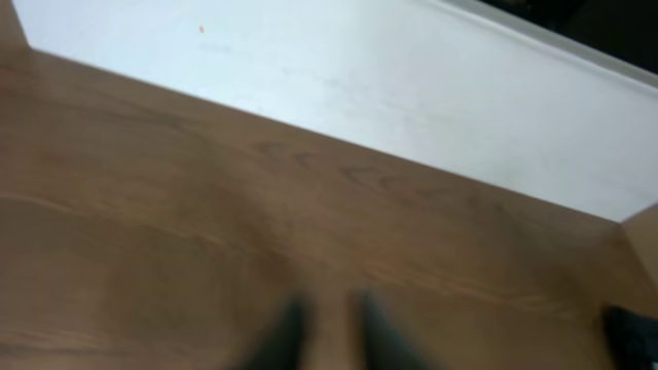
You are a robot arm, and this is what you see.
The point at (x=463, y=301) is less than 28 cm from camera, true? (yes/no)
No
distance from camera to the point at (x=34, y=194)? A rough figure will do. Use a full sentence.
The depth of the point at (x=34, y=194) is 52 cm.
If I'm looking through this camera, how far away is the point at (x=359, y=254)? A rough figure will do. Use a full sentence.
The distance from the camera to the point at (x=359, y=254) is 65 cm.
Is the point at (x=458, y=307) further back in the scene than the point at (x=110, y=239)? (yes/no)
Yes
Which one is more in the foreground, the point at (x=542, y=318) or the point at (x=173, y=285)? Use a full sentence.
In the depth comparison of the point at (x=542, y=318) and the point at (x=173, y=285), the closer one is the point at (x=173, y=285).
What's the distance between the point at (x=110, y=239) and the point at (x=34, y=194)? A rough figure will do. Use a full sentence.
The direct distance between the point at (x=110, y=239) and the point at (x=34, y=194) works out to 14 cm.
